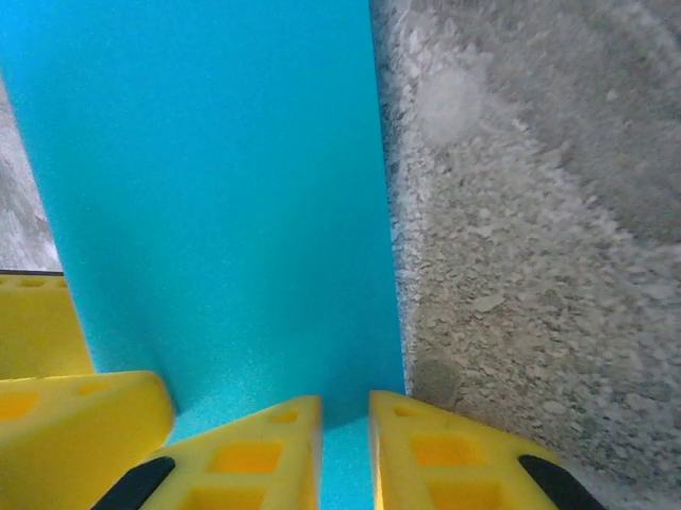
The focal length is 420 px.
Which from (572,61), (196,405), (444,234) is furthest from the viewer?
(196,405)

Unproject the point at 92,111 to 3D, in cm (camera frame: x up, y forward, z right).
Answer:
(3.2, 9.2, -5.6)

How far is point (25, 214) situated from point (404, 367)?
370 millimetres

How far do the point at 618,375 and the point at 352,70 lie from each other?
0.067 meters

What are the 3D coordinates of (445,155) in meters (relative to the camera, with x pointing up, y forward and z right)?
(0.017, 0.072, 0.018)

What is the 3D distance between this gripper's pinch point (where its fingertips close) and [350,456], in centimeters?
1.6

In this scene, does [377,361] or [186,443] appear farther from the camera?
[377,361]

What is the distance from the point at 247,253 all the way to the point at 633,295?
0.072 metres

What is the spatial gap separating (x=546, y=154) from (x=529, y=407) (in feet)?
0.144

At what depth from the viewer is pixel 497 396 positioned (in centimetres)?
7.7

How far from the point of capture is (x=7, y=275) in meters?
0.144

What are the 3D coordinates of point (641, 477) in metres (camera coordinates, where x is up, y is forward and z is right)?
(-0.034, 0.064, 0.046)

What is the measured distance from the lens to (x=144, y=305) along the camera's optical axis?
101 millimetres

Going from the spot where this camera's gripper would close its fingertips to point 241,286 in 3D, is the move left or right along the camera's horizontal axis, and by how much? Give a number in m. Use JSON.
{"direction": "left", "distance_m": 0.024}

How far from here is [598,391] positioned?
6.4 cm

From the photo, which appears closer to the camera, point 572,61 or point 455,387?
point 572,61

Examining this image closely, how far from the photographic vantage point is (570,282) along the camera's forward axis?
63 millimetres

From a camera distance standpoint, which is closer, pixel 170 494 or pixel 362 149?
pixel 170 494

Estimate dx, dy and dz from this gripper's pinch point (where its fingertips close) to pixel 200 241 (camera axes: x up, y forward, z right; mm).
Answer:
(39, 2, -34)

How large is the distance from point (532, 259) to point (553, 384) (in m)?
0.022

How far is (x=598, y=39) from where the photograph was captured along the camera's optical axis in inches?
2.08

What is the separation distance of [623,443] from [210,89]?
98 mm

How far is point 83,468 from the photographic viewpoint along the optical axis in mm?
76

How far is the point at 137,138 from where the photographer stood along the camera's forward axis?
0.092m

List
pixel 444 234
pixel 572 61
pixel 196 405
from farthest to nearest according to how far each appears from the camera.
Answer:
1. pixel 196 405
2. pixel 444 234
3. pixel 572 61

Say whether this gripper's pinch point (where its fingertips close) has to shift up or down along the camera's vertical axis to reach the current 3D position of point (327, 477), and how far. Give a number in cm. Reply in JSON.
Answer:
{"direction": "down", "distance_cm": 2.1}

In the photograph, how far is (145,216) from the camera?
0.097 m
